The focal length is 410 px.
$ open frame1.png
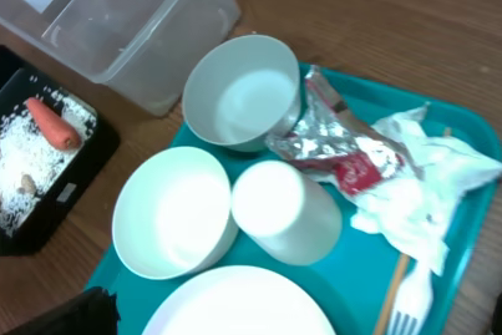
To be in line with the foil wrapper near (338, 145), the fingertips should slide 1 inch right.
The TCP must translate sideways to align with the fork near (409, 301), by 3 inches right.
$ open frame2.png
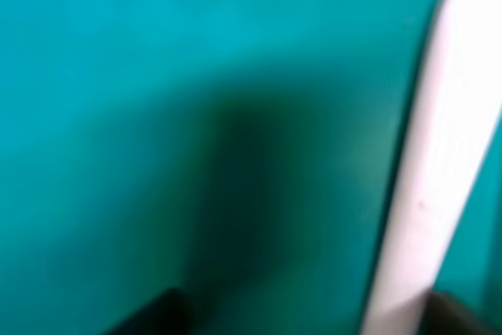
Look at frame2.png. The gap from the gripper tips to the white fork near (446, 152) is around 2 inches.
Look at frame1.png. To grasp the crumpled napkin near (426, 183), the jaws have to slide right.
